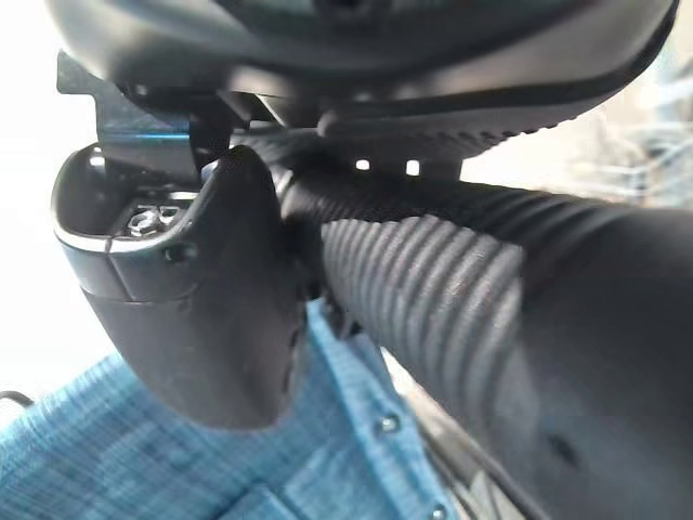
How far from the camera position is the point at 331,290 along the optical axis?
2.96 inches

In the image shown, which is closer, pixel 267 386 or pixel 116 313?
pixel 116 313

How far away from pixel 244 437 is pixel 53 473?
66mm

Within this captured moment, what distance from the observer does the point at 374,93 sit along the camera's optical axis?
47 mm

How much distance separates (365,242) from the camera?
0.202 ft

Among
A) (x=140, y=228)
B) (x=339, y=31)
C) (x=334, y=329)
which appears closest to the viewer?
(x=339, y=31)

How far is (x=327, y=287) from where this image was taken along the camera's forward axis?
0.254 ft

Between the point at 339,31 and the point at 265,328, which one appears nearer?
the point at 339,31

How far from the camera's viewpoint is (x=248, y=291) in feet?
0.218

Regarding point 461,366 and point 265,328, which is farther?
point 265,328

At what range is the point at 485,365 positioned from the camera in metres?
0.044

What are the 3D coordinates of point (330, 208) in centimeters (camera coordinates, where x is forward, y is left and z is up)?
(7.2, 0.3, 1.4)

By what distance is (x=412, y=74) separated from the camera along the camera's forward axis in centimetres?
4.3

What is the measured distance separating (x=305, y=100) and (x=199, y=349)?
2.03 inches

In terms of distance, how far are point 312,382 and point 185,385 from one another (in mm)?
75

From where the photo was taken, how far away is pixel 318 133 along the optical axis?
66 mm

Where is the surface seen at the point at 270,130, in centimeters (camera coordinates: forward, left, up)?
(7.2, 1.7, 3.1)

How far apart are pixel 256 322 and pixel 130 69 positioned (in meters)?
0.048

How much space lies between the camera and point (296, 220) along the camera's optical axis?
3.18 inches

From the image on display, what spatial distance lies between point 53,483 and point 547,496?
15.9 cm

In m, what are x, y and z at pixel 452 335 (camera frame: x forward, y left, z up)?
(0.047, -0.015, -0.009)

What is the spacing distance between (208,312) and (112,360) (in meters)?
0.080

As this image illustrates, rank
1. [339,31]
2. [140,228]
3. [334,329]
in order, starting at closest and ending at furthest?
[339,31]
[140,228]
[334,329]
